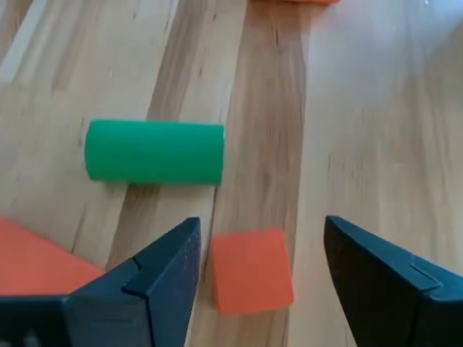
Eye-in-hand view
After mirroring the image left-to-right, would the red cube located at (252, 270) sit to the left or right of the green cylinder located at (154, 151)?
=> left
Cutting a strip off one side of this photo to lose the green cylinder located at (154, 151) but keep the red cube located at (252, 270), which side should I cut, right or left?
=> left
